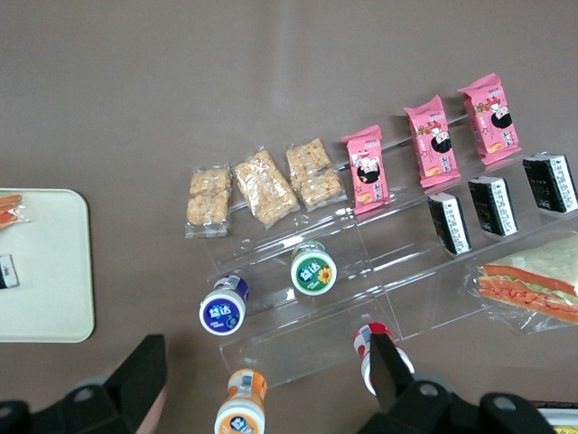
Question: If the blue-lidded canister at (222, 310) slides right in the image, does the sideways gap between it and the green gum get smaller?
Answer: Yes.

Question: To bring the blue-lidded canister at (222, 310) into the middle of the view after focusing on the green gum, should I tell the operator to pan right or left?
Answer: Left.

